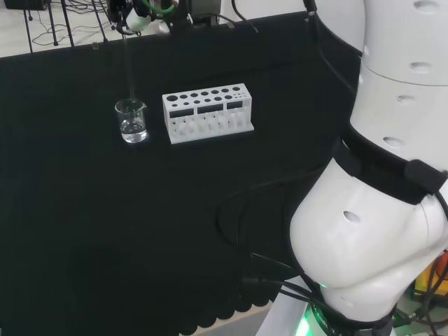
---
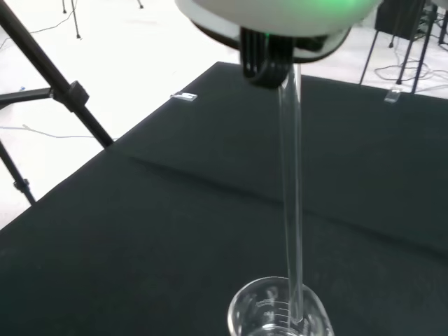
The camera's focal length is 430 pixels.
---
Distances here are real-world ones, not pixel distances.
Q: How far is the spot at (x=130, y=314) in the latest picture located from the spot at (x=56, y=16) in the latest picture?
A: about 359.8 centimeters
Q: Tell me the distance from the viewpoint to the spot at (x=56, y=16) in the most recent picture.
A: about 349.0 centimeters
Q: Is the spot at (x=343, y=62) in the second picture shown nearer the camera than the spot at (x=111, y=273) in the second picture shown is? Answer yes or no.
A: no
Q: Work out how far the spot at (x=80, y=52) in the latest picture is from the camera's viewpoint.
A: about 290.0 centimeters
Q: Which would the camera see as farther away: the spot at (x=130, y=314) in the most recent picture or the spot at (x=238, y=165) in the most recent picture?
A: the spot at (x=238, y=165) in the most recent picture
